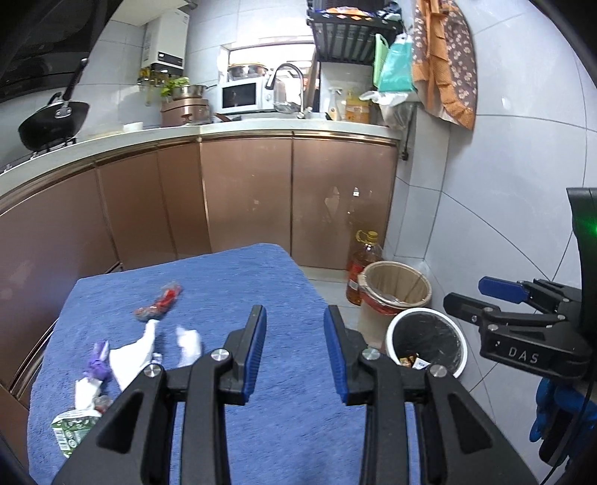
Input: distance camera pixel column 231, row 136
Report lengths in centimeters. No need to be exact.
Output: about 90 centimeters
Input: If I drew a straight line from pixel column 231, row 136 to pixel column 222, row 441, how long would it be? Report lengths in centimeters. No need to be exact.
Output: about 106 centimeters
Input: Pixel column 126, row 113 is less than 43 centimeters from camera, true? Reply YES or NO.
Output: NO
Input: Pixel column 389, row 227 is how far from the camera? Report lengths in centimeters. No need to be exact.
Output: about 97 centimeters
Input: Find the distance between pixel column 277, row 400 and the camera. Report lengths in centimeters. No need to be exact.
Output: about 24 centimeters
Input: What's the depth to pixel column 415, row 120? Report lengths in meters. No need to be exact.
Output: about 0.62 meters
